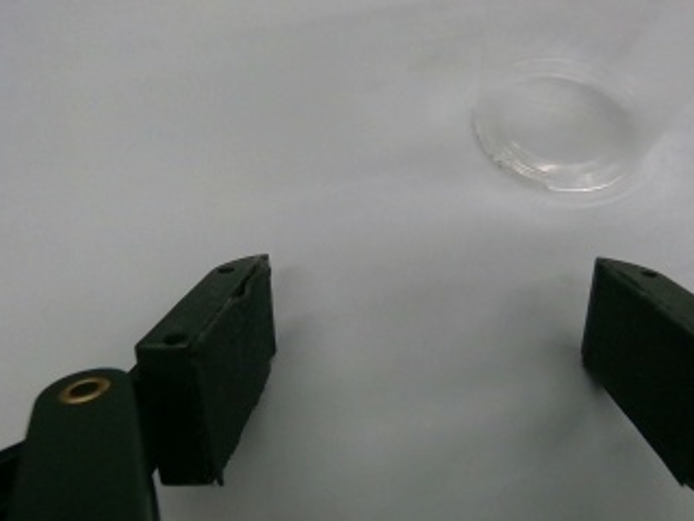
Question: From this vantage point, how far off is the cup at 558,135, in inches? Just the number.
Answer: 5.3

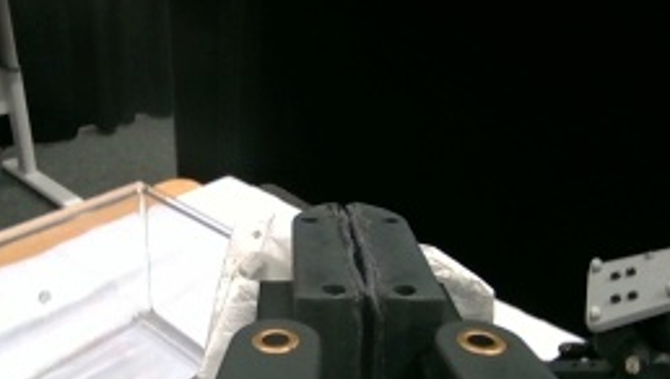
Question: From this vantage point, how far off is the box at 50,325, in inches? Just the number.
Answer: 13.8

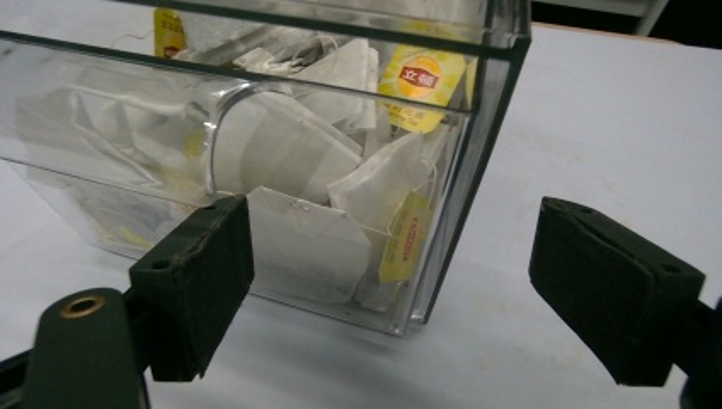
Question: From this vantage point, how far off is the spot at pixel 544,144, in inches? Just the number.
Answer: 8.8

